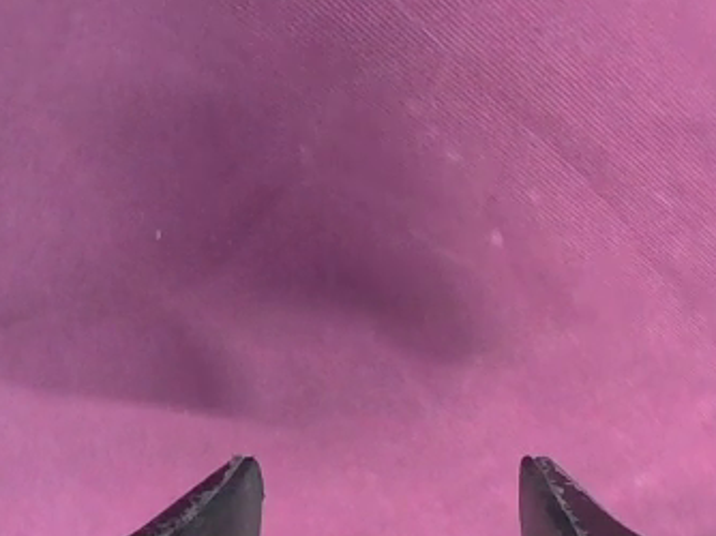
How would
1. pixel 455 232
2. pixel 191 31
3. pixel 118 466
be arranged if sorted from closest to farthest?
pixel 191 31, pixel 455 232, pixel 118 466

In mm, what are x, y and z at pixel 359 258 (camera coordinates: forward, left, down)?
(147, 0, -1)

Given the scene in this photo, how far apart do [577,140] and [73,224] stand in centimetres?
8.3

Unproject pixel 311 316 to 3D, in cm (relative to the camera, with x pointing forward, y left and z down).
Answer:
(15.3, 0.8, 0.9)

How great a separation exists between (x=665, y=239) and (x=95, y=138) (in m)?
0.10

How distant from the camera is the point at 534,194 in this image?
14.3cm

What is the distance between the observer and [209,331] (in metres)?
0.15

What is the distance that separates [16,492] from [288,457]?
0.176 ft

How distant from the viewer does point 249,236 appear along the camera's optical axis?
0.467 ft

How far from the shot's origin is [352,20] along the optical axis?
0.12 m

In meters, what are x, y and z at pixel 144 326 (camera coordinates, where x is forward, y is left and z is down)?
(0.150, 0.037, 0.011)

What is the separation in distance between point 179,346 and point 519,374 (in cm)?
6.6

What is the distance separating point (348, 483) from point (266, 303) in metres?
0.05

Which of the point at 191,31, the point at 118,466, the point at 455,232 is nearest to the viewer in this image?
the point at 191,31

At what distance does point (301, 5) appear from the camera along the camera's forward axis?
123 mm

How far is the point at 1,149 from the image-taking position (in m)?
0.13

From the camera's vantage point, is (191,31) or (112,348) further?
(112,348)

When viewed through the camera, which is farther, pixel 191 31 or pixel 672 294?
pixel 672 294

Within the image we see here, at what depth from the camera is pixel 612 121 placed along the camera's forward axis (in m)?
0.14

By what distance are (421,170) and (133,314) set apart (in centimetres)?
5.6

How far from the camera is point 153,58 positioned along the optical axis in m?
0.12

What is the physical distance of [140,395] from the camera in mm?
159

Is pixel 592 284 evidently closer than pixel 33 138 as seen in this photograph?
No
